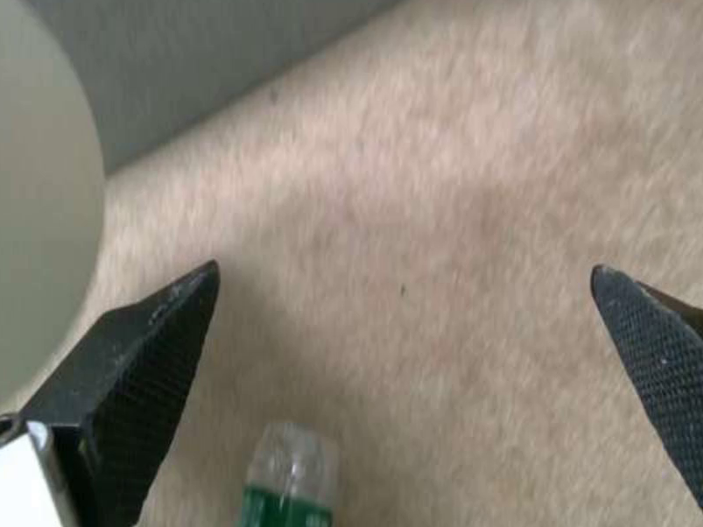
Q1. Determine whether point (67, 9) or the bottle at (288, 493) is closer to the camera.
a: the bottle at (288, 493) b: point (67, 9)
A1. a

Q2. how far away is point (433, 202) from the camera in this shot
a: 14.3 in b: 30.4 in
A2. a

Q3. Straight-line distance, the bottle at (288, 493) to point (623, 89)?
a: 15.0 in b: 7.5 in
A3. a

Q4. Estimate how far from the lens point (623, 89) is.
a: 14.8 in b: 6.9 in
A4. a

